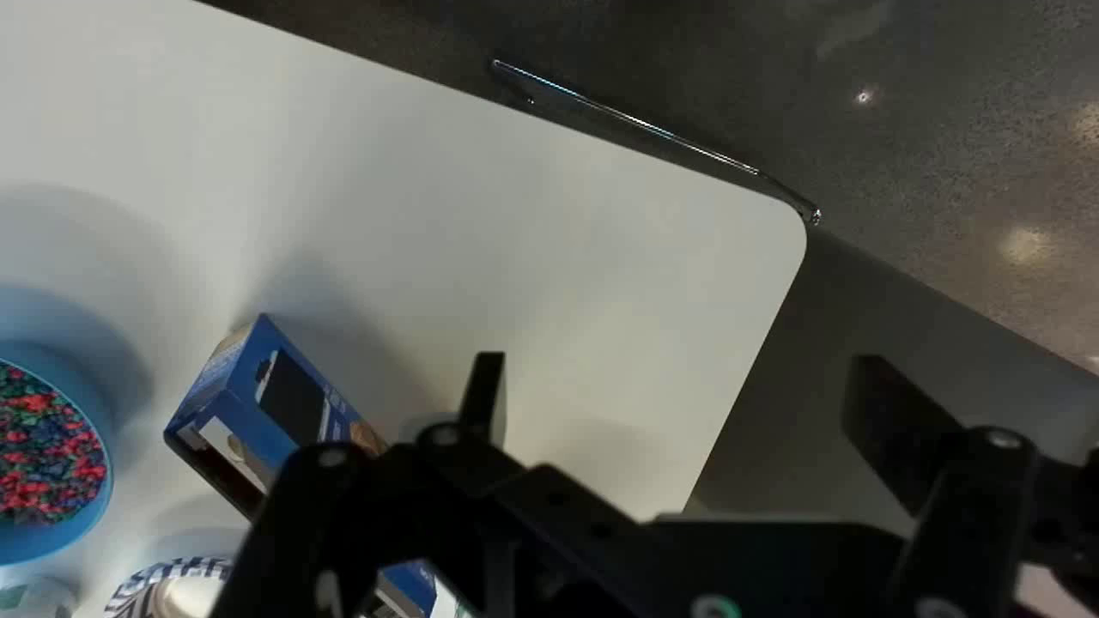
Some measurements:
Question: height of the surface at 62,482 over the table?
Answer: 1.6 inches

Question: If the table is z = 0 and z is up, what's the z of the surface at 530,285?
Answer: 0.0 inches

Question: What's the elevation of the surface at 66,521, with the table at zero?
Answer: 1.9 inches

